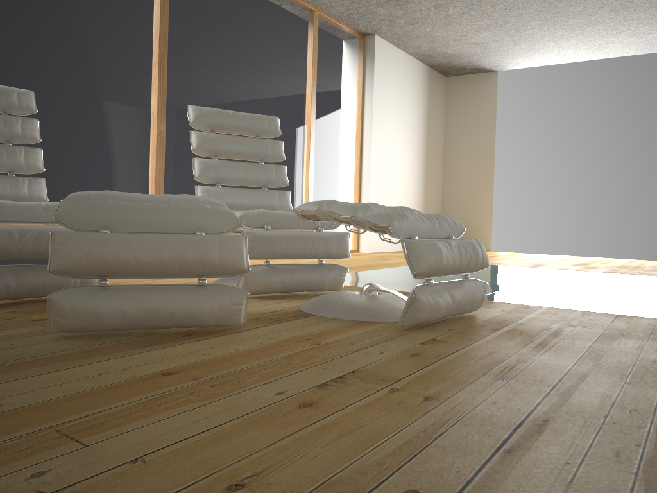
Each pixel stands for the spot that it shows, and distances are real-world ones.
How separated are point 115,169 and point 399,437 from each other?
332cm

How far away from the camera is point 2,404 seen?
105cm

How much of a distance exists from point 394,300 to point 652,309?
50.3 inches

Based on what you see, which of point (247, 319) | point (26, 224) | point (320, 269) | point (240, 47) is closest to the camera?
point (247, 319)

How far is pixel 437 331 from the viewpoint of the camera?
6.18 feet

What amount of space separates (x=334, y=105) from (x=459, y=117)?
270 centimetres

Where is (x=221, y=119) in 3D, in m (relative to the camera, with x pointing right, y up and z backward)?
(-0.60, 0.61, -3.18)

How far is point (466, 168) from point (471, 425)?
7236 millimetres

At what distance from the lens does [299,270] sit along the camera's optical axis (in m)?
2.62

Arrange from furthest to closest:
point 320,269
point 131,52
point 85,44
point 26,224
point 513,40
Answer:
point 513,40 > point 131,52 > point 85,44 > point 320,269 > point 26,224

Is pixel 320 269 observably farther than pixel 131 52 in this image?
No

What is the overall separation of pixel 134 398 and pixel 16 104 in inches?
89.4

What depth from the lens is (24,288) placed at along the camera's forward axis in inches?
84.5

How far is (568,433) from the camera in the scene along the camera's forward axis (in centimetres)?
99

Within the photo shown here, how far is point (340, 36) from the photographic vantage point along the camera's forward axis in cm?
604

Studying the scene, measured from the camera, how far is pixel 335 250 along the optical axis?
267 cm

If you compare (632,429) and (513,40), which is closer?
(632,429)

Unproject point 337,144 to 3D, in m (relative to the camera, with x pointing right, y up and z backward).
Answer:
(0.09, 0.91, -6.06)

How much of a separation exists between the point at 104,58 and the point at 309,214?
2327 mm

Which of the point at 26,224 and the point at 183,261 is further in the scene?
the point at 26,224

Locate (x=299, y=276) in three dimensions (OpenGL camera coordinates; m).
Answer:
(-0.13, -0.22, -2.60)

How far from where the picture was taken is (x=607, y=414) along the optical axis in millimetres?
1098

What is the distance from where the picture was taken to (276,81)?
204 inches
